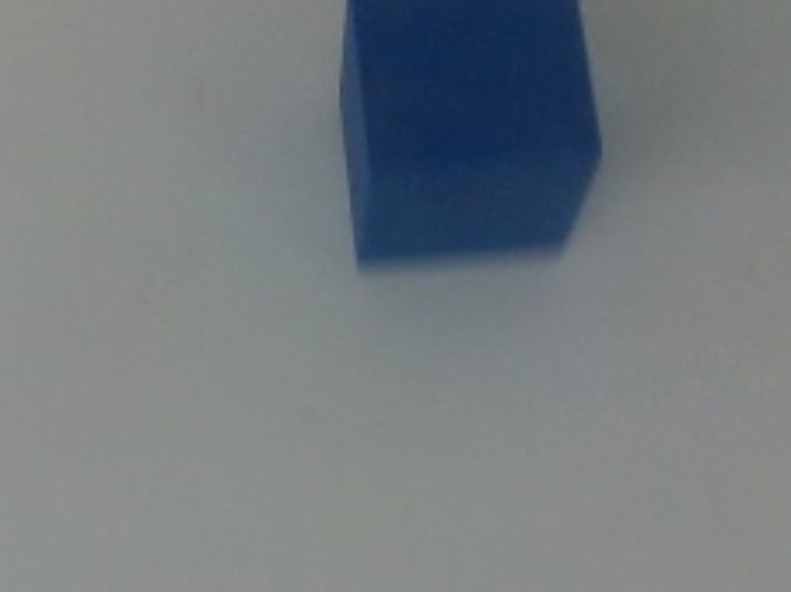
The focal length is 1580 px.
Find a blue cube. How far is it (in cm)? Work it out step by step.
Position in the image: (470, 117)
Edge pixels: (346, 124), (593, 103)
Apparent size = √((593 − 346)² + (124 − 103)²) = 248 px
Real size ≈ 5.2 cm
Distance = focal length × real size ÷ apparent size = 1580 × 5.2 ÷ 248 = 33.1 cm
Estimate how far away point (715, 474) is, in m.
0.357
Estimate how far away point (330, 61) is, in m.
0.401
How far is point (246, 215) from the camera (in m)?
0.387
